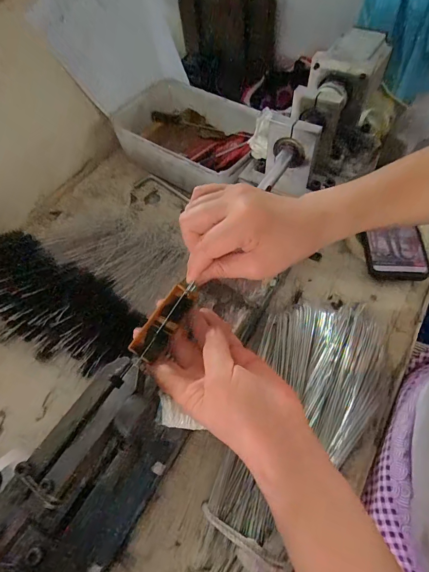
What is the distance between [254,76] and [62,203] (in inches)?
36.92

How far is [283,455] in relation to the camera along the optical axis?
228 mm

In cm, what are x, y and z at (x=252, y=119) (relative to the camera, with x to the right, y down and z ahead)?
(6.8, -29.4, 60.1)

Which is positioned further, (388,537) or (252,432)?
(388,537)

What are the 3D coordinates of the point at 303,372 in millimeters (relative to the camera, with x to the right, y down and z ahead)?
(105, 103, 401)

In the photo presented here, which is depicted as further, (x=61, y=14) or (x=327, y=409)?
(x=61, y=14)

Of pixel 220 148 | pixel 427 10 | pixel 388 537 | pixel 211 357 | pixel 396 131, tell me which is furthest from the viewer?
pixel 396 131

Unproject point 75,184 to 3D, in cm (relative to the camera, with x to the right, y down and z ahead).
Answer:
(-26.2, -19.0, 63.7)

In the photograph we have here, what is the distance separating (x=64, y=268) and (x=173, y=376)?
0.278 meters

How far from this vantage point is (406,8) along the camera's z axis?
0.838 meters

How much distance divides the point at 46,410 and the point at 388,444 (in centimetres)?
39.0

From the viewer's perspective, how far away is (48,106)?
22.59 inches

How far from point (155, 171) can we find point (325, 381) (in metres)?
0.456

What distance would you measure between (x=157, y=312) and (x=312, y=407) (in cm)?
21.0

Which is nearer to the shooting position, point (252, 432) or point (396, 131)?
point (252, 432)

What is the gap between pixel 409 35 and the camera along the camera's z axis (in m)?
0.899

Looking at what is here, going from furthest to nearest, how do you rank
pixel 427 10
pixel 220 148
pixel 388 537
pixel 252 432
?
pixel 427 10, pixel 220 148, pixel 388 537, pixel 252 432

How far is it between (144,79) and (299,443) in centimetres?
64.4

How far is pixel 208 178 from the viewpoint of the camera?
522 mm

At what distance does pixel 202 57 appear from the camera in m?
1.340

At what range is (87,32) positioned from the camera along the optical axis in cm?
52.4

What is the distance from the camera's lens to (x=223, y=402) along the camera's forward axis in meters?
0.233

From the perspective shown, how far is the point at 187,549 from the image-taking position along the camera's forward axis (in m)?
0.334
